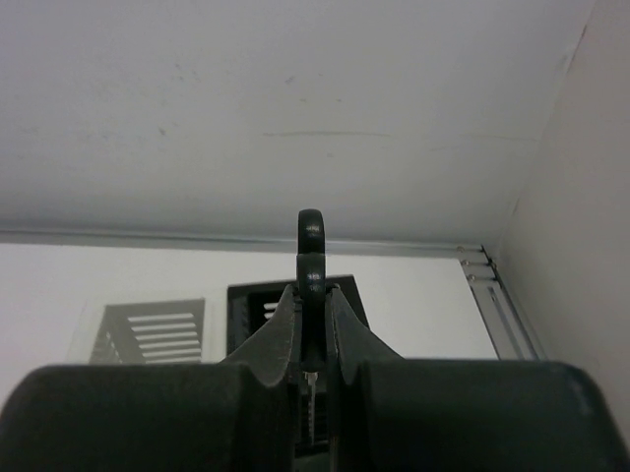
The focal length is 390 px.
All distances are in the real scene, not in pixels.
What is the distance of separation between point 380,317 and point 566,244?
0.240 m

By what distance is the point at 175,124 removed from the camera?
49.3 cm

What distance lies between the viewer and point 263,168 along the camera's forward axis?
534 mm

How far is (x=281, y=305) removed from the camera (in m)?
0.123

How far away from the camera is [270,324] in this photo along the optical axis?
105 mm

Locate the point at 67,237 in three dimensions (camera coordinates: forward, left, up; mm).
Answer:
(555, 365, 2)

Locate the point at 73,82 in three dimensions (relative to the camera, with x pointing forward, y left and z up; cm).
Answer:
(45.8, 29.5, 18.8)

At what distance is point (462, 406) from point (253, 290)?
0.291m

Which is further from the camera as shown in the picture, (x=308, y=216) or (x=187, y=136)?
(x=187, y=136)

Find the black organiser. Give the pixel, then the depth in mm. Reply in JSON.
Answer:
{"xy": [251, 300], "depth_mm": 312}

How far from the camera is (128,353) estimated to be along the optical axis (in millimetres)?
313

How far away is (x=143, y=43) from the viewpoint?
1.423ft

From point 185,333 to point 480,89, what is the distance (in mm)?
431

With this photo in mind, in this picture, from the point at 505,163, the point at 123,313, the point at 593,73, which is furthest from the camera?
the point at 505,163

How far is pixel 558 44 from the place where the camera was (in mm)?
437

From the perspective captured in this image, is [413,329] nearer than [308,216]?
No

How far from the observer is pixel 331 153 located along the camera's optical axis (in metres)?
0.521

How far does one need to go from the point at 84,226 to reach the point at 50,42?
0.859 feet
